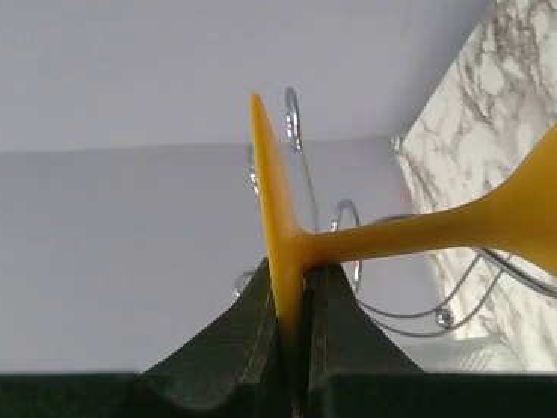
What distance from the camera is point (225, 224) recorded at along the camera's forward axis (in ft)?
2.835

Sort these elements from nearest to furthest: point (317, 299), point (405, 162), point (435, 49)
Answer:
point (317, 299), point (435, 49), point (405, 162)

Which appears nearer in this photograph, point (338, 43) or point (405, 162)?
point (338, 43)

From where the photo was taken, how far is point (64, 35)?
2.262 feet

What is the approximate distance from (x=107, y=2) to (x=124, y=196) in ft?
0.952

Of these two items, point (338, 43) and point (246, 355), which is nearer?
point (246, 355)

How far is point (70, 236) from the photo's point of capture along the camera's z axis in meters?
0.817

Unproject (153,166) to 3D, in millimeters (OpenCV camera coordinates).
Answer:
(-182, -62, 888)

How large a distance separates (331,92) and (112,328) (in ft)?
1.443

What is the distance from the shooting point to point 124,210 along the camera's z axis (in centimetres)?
84.7

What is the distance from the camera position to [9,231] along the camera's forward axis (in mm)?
806

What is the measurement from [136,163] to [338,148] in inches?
12.55

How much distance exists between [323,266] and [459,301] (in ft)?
2.384

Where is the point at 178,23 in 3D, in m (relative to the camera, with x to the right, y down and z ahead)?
(-0.115, -0.217, 0.700)

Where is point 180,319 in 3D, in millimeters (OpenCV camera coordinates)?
(-126, 143, 788)

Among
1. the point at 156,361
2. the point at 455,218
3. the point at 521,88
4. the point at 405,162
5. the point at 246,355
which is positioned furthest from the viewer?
the point at 405,162

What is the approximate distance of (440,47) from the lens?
31.85 inches

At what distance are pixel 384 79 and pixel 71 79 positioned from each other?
0.423m

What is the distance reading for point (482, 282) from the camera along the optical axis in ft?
2.476

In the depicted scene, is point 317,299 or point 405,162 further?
point 405,162

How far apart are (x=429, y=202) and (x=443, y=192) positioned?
0.149 ft

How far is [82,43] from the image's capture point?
0.703m

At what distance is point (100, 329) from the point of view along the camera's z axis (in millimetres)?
765
